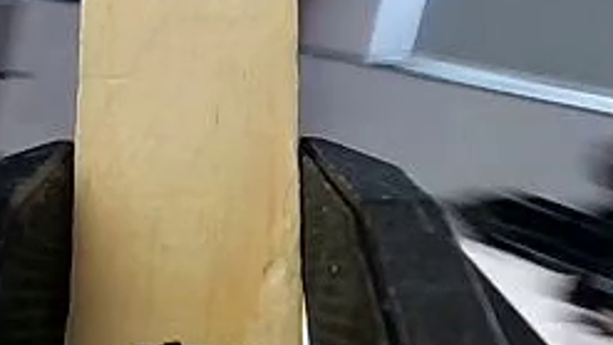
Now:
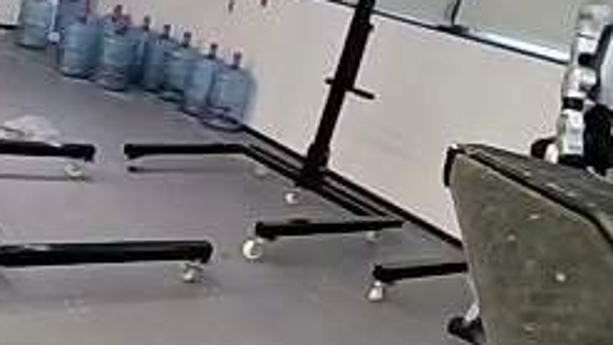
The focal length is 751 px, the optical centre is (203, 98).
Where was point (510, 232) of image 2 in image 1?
on the gripper
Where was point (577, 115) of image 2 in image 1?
hidden
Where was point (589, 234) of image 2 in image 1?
on the gripper
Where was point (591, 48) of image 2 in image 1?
hidden
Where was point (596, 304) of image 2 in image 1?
on the gripper
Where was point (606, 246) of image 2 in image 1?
on the gripper
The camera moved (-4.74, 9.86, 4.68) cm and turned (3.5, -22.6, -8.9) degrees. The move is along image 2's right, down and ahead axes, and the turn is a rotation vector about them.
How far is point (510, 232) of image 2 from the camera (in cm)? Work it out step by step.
Same point in image 1: it moves with the camera, so can't triangulate
Depth ≈ 8.3 cm
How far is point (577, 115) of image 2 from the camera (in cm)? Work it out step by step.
Same point in image 1: hidden, so can't triangulate
Depth ≈ 194.6 cm
